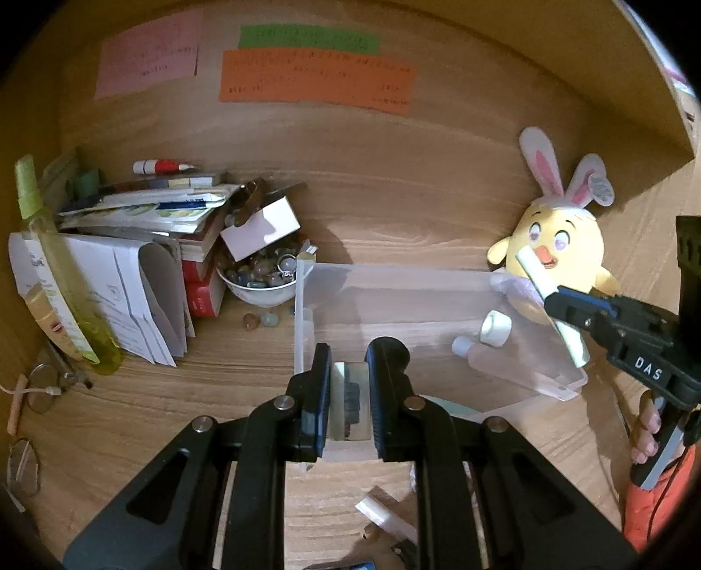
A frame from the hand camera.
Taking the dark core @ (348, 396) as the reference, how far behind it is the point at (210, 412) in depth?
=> 82 mm
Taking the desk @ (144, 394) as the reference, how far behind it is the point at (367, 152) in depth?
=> 101 mm
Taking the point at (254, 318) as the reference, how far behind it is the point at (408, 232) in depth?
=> 83 mm
